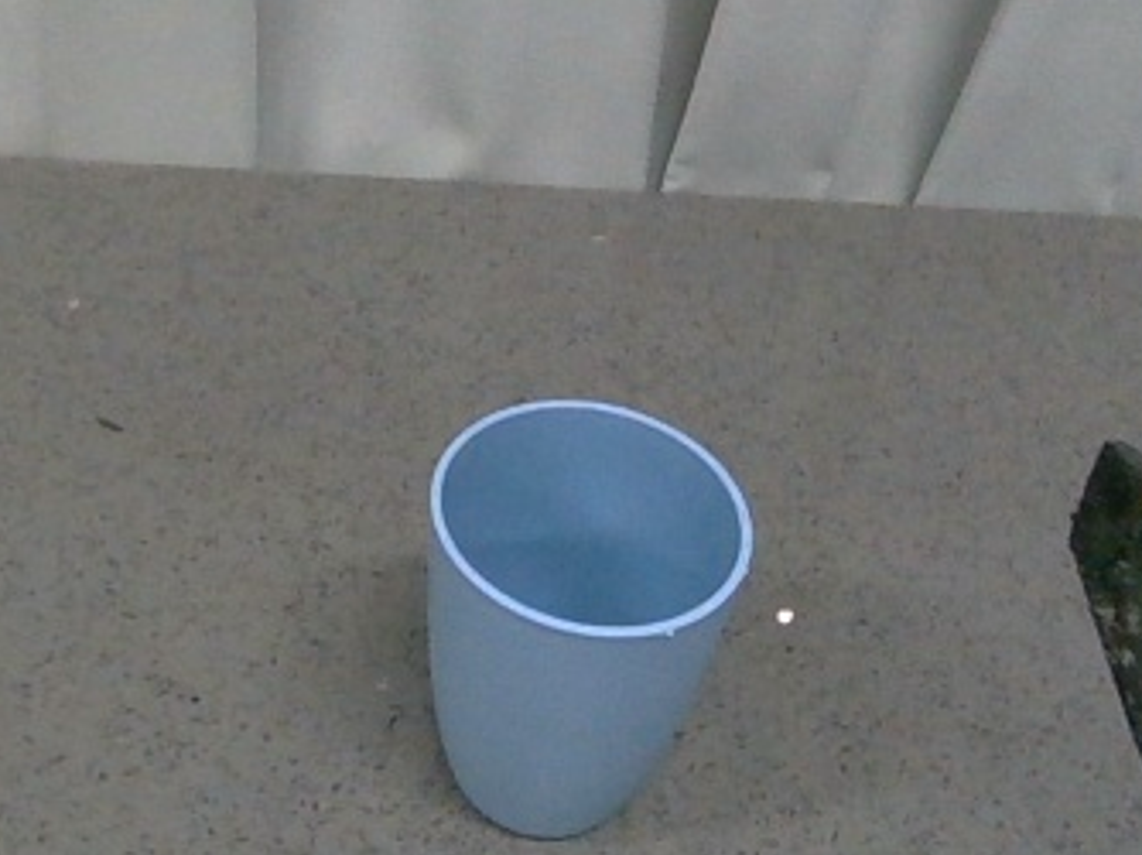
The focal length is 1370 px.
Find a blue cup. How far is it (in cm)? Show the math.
Pixel: (589, 562)
Edges: (589, 405), (589, 825)
Size in pixels = 825 - 405 = 420 px
Actual size: about 11.2 cm
Depth = focal length * actual size / size in pixels = 1370 * 11.2 / 420 = 36.5 cm
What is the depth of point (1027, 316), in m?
0.599
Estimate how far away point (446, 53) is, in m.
0.635
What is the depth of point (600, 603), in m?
0.395
